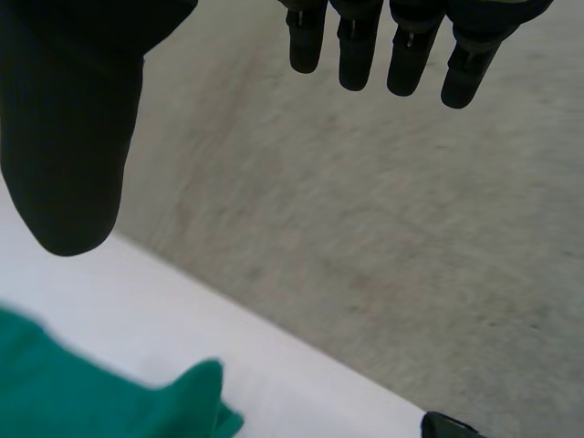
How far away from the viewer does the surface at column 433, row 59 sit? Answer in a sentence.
The surface at column 433, row 59 lies at roughly 24.7in from the camera.
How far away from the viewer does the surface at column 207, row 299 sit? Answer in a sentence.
The surface at column 207, row 299 lies at roughly 26.3in from the camera.
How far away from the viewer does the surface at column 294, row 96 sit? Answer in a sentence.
The surface at column 294, row 96 lies at roughly 26.3in from the camera.
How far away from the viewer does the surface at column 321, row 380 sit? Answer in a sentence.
The surface at column 321, row 380 lies at roughly 23.7in from the camera.
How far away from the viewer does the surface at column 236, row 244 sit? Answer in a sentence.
The surface at column 236, row 244 lies at roughly 27.9in from the camera.
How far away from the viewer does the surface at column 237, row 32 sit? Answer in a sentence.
The surface at column 237, row 32 lies at roughly 26.4in from the camera.
